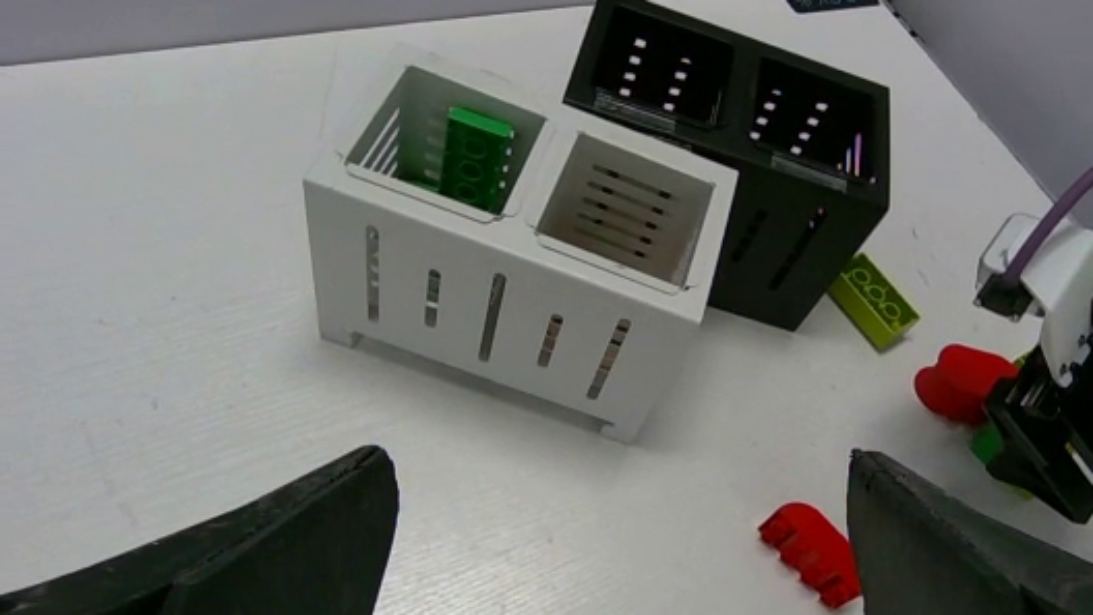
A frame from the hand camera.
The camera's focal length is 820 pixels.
Question: Give me the width of the white bin seen at (568, 297), please.
Answer: 18.5 cm.

Question: Find the depth of the white bin seen at (568, 297).
Answer: 38.1 cm.

Question: Tell me the distance from the camera to the green brick seen at (862, 290).
Answer: 56.9 cm.

